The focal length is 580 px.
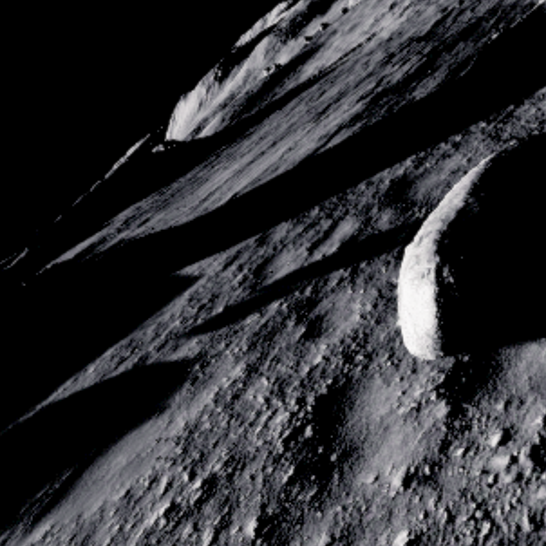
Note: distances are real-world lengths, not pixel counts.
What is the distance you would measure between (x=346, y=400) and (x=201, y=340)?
3.20m

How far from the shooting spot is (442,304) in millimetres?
3442

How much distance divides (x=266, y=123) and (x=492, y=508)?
3227 cm

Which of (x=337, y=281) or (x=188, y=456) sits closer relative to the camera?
(x=188, y=456)

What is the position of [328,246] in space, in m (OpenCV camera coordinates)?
(0.67, -0.35, 7.01)

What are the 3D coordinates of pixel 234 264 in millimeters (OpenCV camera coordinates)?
(-608, -170, 9076)

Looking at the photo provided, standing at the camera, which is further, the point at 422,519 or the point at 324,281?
the point at 324,281

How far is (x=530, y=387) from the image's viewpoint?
3.04 meters

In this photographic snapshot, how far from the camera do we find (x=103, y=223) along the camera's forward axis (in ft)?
145

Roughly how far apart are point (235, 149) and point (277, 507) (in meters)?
28.2

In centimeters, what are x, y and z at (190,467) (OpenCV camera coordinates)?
(-62, 145, 456)

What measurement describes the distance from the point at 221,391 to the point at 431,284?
259 centimetres

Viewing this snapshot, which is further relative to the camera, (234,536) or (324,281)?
(324,281)

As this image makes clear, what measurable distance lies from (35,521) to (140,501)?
5.16 feet

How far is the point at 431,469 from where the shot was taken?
3.02 m

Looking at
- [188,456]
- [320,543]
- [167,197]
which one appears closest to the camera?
[320,543]

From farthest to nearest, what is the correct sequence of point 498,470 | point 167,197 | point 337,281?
point 167,197 > point 337,281 > point 498,470

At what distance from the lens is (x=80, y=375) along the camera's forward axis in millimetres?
9101

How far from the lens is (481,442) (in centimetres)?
295

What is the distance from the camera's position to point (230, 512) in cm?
376

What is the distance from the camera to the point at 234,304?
7.33 metres

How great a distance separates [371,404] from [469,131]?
16.4 feet

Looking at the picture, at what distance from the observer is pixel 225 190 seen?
59.4ft
